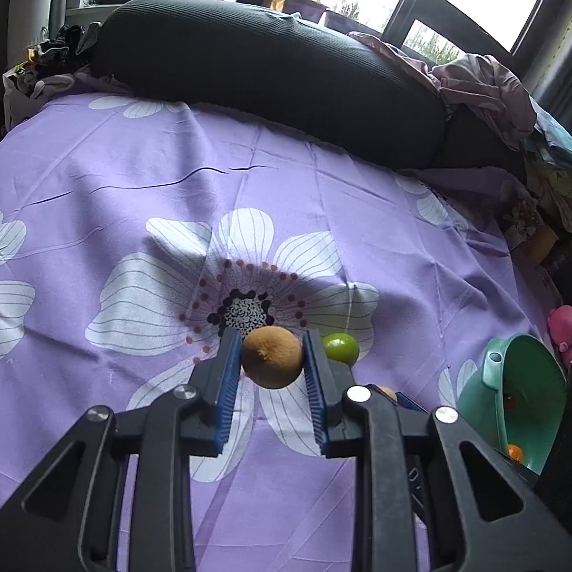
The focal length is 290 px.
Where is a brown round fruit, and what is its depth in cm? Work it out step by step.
Location: (271, 356)
Opposite edges: (272, 325), (272, 389)
Apparent size = 389 - 325 = 64 px
Actual size ~ 2.5 cm
Depth = focal length * actual size / apparent size = 290 * 2.5 / 64 = 11.3 cm
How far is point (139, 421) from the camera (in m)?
0.067
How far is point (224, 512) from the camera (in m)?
0.136
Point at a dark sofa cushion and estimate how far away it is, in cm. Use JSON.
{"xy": [275, 73], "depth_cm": 44.0}
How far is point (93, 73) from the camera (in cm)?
41.4
